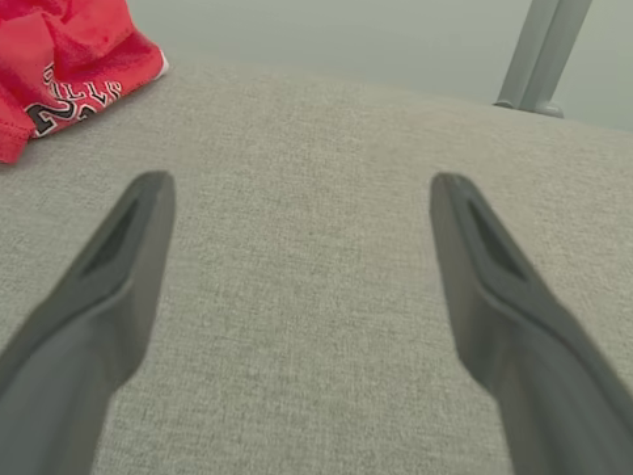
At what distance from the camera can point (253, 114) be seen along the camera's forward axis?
1.270ft

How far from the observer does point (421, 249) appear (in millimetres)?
306

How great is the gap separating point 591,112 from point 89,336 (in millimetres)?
854

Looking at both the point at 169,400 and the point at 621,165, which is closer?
the point at 169,400

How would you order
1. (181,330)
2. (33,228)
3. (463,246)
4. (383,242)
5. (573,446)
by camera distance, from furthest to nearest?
(383,242) > (33,228) > (181,330) > (463,246) > (573,446)

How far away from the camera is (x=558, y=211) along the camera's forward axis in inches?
13.90

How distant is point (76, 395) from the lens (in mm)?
73

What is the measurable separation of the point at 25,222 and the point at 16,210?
0.011 m

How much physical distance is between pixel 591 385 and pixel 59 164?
29.3cm

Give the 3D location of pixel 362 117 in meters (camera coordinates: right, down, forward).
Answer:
(0.030, -0.078, 0.409)

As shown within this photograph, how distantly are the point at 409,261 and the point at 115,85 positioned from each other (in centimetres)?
19.6

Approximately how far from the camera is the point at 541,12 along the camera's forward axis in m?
0.743

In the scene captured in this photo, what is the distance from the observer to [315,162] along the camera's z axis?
0.353 metres

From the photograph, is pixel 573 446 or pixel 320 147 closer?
pixel 573 446

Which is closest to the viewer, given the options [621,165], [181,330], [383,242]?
[181,330]

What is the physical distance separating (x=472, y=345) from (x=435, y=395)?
0.164 m

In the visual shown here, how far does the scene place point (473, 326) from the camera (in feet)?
0.287

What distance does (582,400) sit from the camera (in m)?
0.071

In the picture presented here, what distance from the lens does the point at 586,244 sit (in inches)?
13.12

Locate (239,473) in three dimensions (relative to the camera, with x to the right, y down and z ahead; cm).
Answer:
(-2.5, 7.4, 21.3)

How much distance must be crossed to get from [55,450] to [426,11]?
2.467 feet

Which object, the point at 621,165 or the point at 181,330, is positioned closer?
the point at 181,330

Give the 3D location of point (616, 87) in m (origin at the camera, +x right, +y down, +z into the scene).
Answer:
(0.376, -0.189, 0.802)
